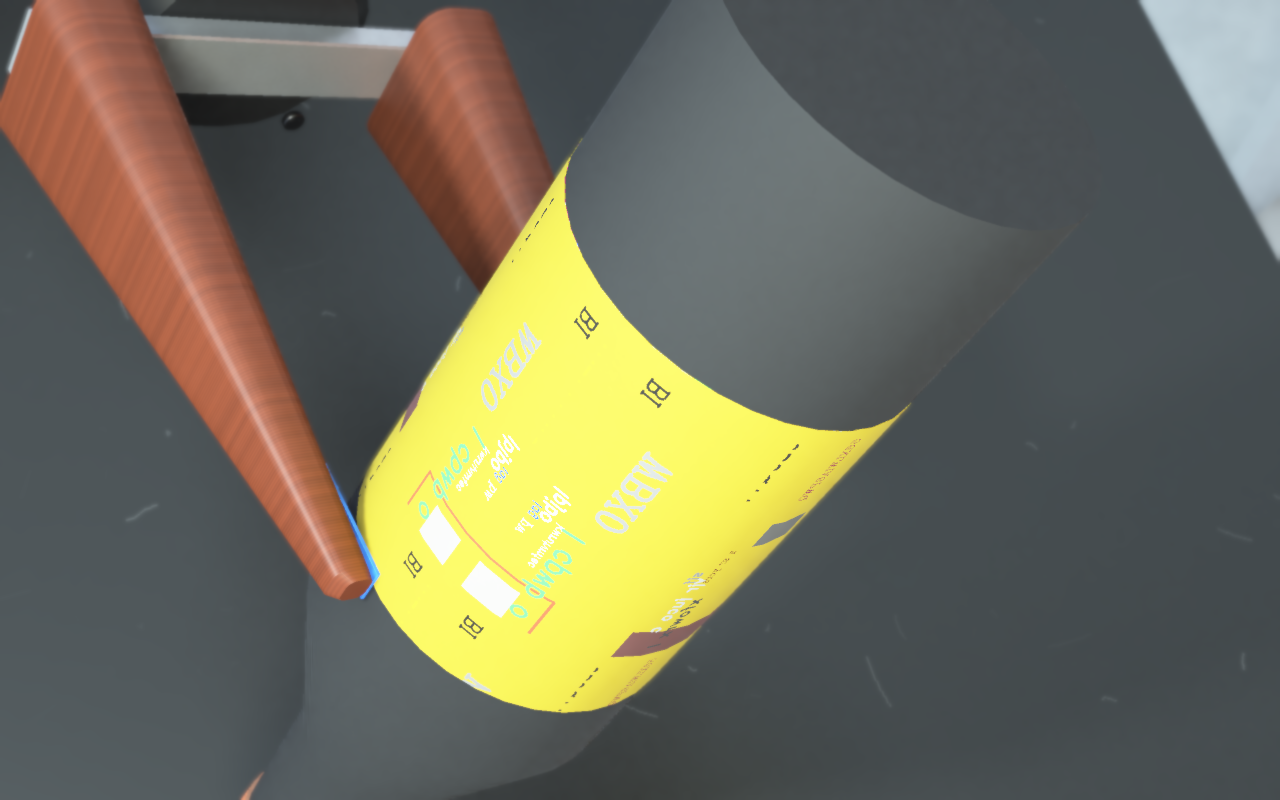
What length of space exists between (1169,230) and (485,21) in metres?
0.218

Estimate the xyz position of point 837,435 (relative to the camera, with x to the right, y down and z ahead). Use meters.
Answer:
(0.027, 0.005, 0.233)

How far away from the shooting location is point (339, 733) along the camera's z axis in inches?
11.76

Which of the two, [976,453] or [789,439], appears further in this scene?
[976,453]

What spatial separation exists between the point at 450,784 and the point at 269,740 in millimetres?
132

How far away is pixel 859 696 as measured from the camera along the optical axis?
0.421 metres

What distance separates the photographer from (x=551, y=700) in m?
0.273

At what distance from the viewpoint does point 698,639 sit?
1.400 feet

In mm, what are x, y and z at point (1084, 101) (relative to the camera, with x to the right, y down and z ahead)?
(128, -86, 498)

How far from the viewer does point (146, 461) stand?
0.445 metres

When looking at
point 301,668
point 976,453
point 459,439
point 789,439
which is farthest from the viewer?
point 976,453

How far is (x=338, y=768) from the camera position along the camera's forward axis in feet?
1.021

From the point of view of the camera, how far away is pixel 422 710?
0.278m

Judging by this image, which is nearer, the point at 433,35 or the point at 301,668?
the point at 433,35

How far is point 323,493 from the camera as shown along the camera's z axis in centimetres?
27.4

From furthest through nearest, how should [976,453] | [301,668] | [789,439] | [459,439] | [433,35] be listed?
[976,453] → [301,668] → [433,35] → [459,439] → [789,439]

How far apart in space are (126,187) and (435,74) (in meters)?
0.081

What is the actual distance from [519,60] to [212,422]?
9.52 inches

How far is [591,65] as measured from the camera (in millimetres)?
501

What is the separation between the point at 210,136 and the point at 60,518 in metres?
0.119

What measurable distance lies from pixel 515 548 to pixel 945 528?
8.35 inches

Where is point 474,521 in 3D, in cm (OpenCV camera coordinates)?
(-2.4, 1.8, 25.4)

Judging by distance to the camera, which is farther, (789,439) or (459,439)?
(459,439)
